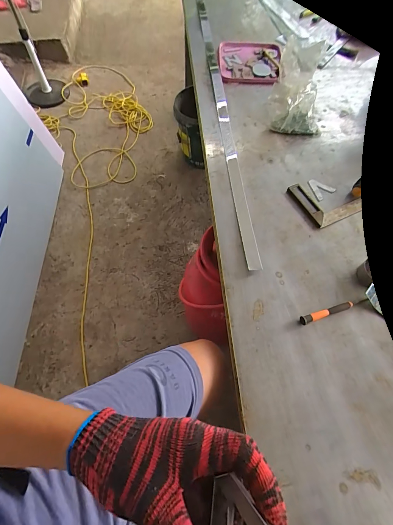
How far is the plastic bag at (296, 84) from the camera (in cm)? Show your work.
Opposite edges: (297, 36), (290, 135)
Real size ~ 25.0 cm
Apparent size = sqrt((297 - 290)**2 + (135 - 36)**2) = 99 px
Focal length ~ 300 px
Depth = focal length * real size / apparent size = 300 * 25.0 / 99 = 75.8 cm
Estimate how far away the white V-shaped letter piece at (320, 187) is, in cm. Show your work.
Opposite edges: (309, 180), (322, 200)
Real size ~ 5.2 cm
Apparent size = sqrt((322 - 309)**2 + (200 - 180)**2) = 24 px
Depth = focal length * real size / apparent size = 300 * 5.2 / 24 = 65.0 cm
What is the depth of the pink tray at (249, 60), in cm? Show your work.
Opposite edges: (217, 56), (280, 59)
Real size ~ 19.0 cm
Apparent size = sqrt((280 - 217)**2 + (59 - 56)**2) = 63 px
Depth = focal length * real size / apparent size = 300 * 19.0 / 63 = 90.5 cm
